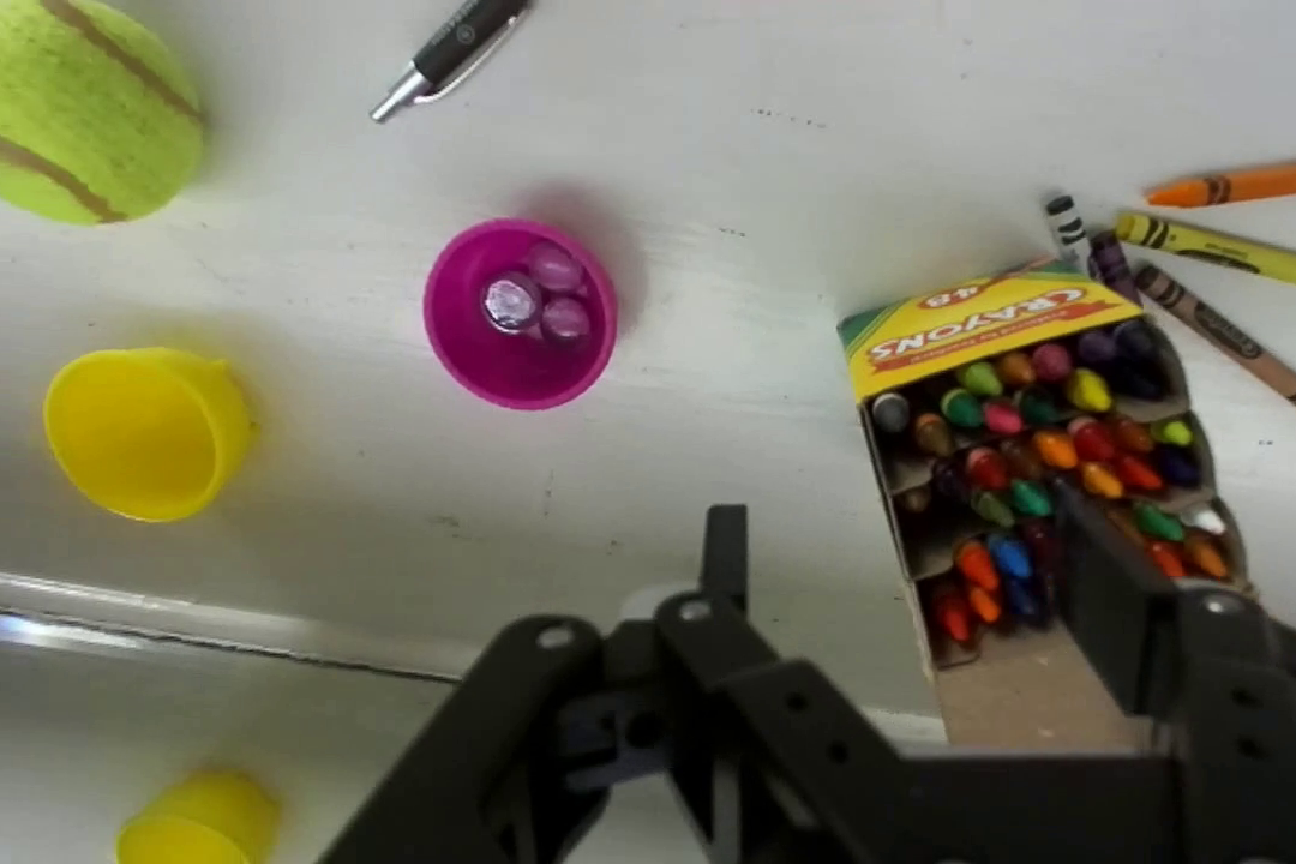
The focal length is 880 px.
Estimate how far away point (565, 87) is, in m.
0.277
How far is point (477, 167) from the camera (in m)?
0.287
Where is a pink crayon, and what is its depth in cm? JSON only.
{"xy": [1001, 417], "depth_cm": 20.6}
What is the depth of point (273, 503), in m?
0.336
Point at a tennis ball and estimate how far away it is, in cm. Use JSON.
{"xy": [81, 115], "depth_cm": 23.2}
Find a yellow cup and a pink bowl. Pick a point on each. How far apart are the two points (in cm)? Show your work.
Yellow cup: pixel (145, 432), depth ≈ 31.3 cm
Pink bowl: pixel (453, 329), depth ≈ 28.0 cm
Difference across the image ≈ 12.5 cm
Depth difference = 31.3 - 28.0 = 3.3 cm
Straight-line distance = sqrt(difference across the image^2 + depth difference^2) = sqrt(12.5^2 + 3.3^2) = 12.9 cm
